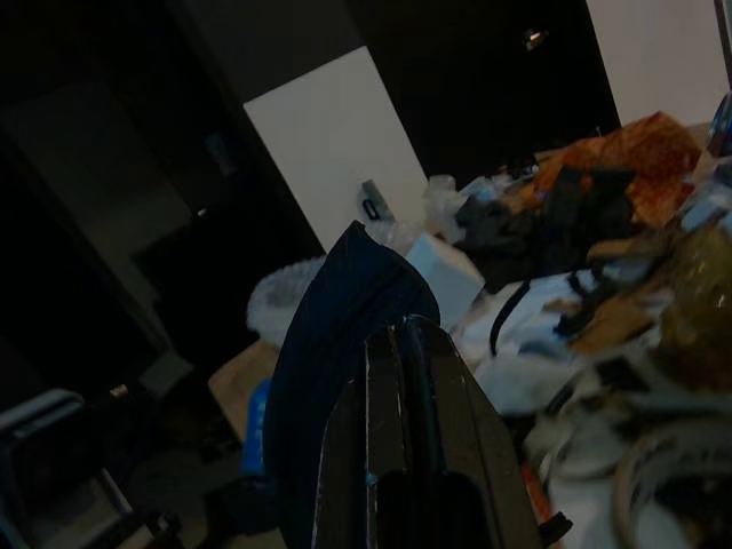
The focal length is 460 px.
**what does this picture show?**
a dark, messy room with a heap of mixed clutter on a surface, seen past a dark gripper.

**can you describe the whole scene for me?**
it's a dim, tilted view of a cluttered surface piled with crumpled plastic, dark lumpy items and an orange crinkled bag or wrapping. dark gripper parts stick up in the foreground, and a white panel stands behind the pile. the left side is mostly in deep shadow.

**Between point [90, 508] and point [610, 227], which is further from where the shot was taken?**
point [610, 227]

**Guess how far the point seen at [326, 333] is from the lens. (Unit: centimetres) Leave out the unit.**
12.1

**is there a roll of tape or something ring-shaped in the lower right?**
yes, there's a pale ring that looks like a roll of tape.

